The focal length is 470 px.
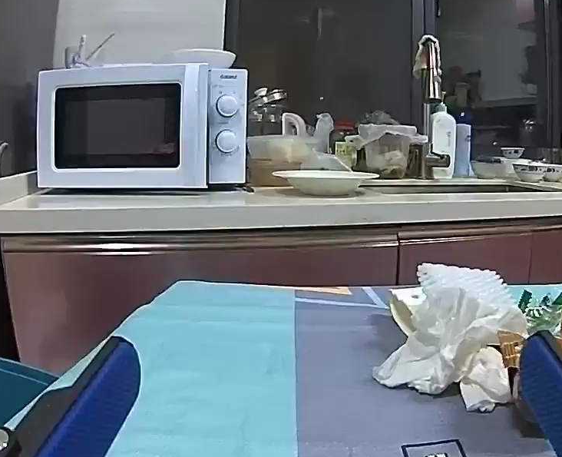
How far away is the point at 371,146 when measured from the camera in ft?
4.28

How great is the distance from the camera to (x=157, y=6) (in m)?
1.20

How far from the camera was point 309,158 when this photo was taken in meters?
1.11

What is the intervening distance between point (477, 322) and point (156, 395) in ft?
0.79

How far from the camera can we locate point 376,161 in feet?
4.28

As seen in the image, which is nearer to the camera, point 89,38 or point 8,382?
point 8,382

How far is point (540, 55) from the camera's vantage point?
1.72 metres

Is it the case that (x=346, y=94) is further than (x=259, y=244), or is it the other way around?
(x=346, y=94)

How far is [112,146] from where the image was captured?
0.88m

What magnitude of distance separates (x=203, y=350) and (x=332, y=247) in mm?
434

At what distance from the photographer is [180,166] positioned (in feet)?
2.89

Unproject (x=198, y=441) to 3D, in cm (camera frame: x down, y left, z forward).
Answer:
(13.0, 5.3, 27.1)

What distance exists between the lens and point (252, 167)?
1.06m

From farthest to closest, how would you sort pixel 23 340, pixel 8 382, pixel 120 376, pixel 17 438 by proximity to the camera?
pixel 23 340
pixel 8 382
pixel 120 376
pixel 17 438

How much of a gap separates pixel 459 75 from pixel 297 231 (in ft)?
3.86

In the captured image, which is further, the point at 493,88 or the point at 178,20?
the point at 493,88

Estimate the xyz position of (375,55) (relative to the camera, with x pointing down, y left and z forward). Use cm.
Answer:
(-57.2, -30.4, 149.3)

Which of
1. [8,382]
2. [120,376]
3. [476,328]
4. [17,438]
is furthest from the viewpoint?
[8,382]

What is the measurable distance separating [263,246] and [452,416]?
518mm

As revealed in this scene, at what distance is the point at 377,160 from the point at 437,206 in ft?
1.59

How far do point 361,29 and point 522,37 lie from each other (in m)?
0.77

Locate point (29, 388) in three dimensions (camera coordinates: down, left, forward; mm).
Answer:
(179, 286, 465)

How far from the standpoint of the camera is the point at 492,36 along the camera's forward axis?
1.64m
